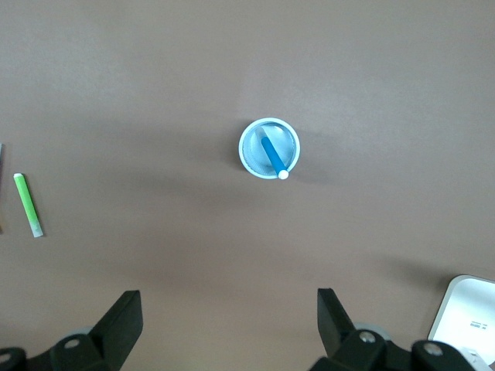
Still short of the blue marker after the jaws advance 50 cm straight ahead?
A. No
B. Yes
A

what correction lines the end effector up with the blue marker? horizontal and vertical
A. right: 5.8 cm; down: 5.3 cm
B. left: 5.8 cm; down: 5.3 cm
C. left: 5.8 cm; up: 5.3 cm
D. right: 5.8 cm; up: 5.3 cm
D

